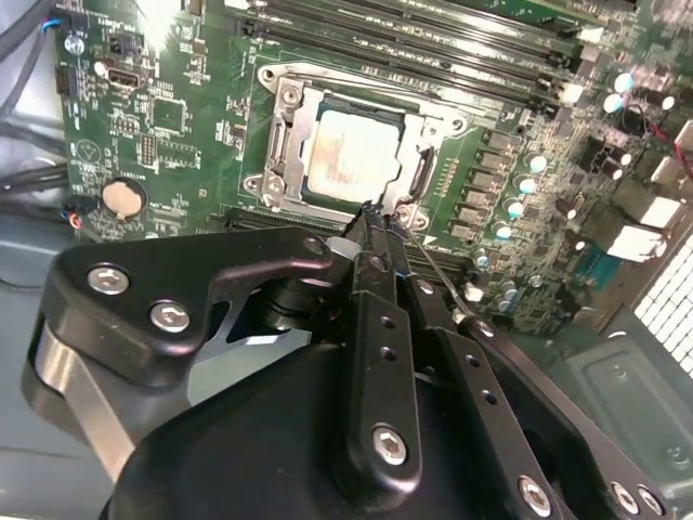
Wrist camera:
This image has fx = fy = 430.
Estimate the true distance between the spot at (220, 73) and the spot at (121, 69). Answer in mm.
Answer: About 42 millimeters, straight-line.
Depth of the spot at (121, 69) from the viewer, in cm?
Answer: Around 18.9 centimeters.
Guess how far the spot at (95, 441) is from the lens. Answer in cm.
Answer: About 6.6 centimeters from the camera.
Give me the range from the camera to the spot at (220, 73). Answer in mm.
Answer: 199 millimeters, roughly.
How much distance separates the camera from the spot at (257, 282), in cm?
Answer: I'd estimate 9.5 centimeters.
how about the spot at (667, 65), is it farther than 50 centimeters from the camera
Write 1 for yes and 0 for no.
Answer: 0
